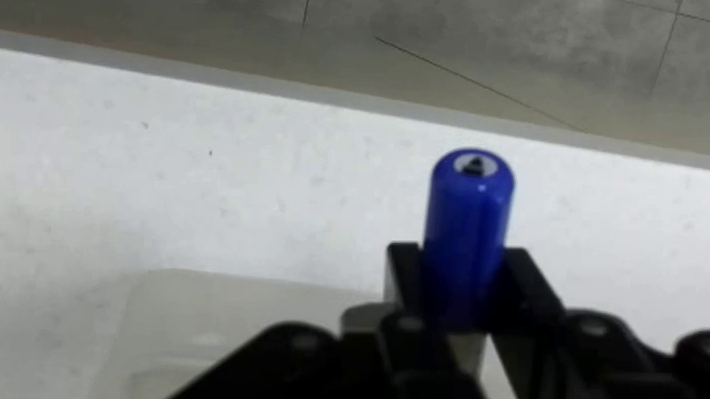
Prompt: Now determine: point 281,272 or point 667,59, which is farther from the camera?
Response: point 667,59

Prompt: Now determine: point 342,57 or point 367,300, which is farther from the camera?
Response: point 342,57

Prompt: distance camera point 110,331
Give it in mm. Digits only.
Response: 270

